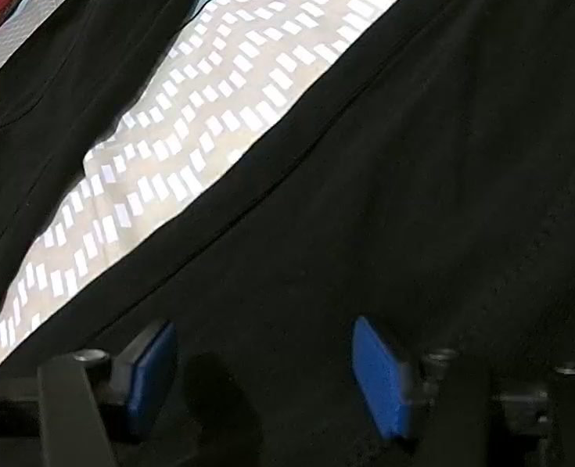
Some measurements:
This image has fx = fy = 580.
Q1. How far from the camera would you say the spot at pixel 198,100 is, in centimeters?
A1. 26.5

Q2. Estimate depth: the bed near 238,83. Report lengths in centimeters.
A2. 25.5

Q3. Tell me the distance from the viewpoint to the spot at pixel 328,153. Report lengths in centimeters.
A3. 16.9

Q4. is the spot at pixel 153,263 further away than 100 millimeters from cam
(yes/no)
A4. yes

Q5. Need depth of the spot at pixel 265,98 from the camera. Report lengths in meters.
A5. 0.237

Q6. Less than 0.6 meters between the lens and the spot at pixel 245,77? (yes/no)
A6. yes

